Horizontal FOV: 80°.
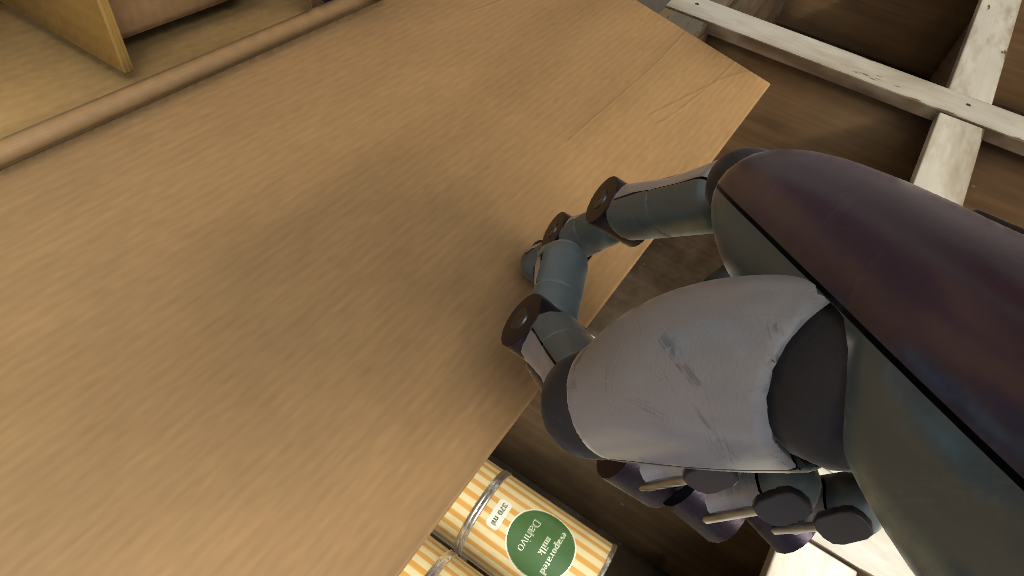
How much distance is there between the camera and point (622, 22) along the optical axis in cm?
36.0

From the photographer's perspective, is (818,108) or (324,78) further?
(818,108)

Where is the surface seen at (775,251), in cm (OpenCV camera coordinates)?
(4.0, -0.6, 9.3)

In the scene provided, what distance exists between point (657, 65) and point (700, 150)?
6.7cm

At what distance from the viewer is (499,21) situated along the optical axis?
325 mm

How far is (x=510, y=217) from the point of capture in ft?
0.808

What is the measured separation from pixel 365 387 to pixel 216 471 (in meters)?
0.046

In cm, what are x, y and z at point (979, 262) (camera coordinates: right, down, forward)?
(5.1, -0.3, 6.7)

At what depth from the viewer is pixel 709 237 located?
0.912 m

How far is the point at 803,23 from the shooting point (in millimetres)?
1272

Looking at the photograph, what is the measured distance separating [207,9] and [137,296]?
6.26 inches

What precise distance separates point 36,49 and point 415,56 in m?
0.150

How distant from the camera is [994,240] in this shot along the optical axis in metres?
0.071

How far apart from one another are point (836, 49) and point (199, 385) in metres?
0.828

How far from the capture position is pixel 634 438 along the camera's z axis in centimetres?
10.1

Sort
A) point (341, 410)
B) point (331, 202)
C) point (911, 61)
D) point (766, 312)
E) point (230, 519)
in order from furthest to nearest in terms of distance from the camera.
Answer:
point (911, 61) → point (331, 202) → point (341, 410) → point (230, 519) → point (766, 312)

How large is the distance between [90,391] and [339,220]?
0.093 m

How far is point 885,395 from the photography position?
0.216ft

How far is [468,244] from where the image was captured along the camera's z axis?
23.2cm

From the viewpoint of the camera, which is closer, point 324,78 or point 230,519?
point 230,519

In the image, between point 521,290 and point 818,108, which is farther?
point 818,108

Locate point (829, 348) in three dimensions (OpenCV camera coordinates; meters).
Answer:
(0.039, 0.007, 0.076)

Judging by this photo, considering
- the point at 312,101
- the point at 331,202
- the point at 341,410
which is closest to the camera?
the point at 341,410
